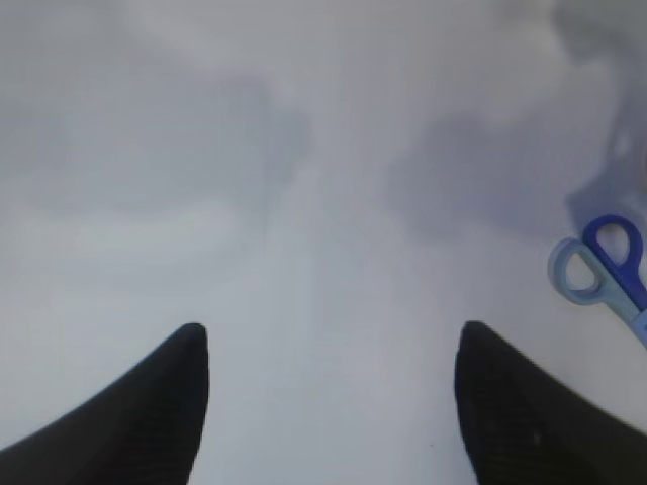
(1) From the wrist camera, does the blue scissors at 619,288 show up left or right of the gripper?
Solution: Right.
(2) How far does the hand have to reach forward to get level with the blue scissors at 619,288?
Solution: ~134 mm.
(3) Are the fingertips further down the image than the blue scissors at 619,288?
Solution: Yes.
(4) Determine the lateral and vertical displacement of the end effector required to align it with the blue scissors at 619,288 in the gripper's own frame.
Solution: Right by 152 mm; down by 52 mm.
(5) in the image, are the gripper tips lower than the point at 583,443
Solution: No.
